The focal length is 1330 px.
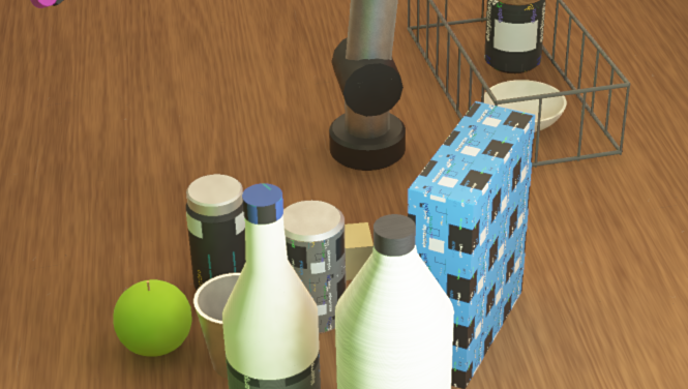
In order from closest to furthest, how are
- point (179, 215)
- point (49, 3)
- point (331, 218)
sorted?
point (331, 218)
point (49, 3)
point (179, 215)

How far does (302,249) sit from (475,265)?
175mm

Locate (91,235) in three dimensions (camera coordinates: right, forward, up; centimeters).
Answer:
(-27.7, 146.5, -4.5)

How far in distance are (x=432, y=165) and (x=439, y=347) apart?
0.26m

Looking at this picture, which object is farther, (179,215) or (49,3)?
(179,215)

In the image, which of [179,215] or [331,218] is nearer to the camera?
[331,218]

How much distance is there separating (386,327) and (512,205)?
34.0 cm

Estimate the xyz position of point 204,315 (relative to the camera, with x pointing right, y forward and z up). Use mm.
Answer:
(-129, 1225, -111)

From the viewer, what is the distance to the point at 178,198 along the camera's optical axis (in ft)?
4.99

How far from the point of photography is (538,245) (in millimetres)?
1434

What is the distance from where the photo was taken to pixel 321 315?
130.2cm

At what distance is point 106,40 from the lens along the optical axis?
1838mm

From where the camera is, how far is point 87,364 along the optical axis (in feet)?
4.23

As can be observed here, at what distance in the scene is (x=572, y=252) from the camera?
55.98 inches

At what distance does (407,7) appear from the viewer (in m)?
1.91

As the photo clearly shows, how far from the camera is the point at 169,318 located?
4.136ft

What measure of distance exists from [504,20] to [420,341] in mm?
831
